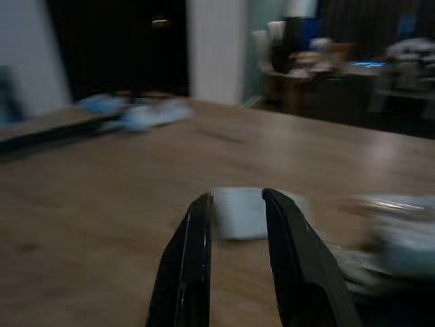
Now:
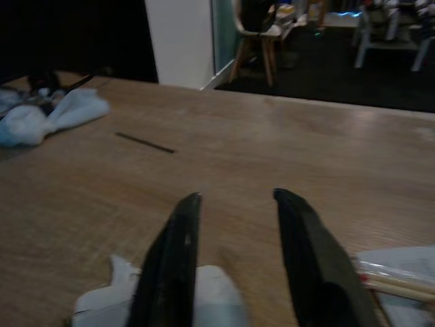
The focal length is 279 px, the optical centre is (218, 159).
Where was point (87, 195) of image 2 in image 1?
[196, 159]
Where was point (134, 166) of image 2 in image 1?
[222, 148]
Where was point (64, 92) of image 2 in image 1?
[162, 100]
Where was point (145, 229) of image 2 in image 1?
[240, 177]
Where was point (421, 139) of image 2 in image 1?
[418, 149]
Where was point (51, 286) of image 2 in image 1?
[194, 196]
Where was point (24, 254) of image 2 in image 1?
[171, 182]
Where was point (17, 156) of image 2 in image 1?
[139, 137]
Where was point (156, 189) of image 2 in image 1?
[241, 160]
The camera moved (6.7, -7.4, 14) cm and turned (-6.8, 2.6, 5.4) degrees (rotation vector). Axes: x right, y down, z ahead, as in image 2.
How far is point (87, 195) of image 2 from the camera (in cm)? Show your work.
In image 1: (196, 159)
Lens distortion: small
With the camera's turn undone = (196, 159) rotated by (6.8, -2.6, -5.4) degrees = (182, 128)
Parallax in x = 182 − 87 = 95 px
Pixels from centre = 182 − 218 = -36 px
Depth = (focal length × move right − pixels from centre × move ahead) / parallax = (279 × 6.7 − (-36) × 14) / 95 = (1869.3 − (-504)) / 95 = 2373.3 / 95 = 25.0 cm
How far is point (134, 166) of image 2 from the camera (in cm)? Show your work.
In image 1: (222, 148)
Lens distortion: small
With the camera's turn undone = (222, 148) rotated by (6.8, -2.6, -5.4) degrees = (207, 115)
Parallax in x = 207 − 134 = 73 px
Pixels from centre = 207 − 218 = -11 px
Depth = (focal length × move right − pixels from centre × move ahead) / parallax = (279 × 6.7 − (-11) × 14) / 73 = (1869.3 − (-154)) / 73 = 2023.3 / 73 = 27.7 cm
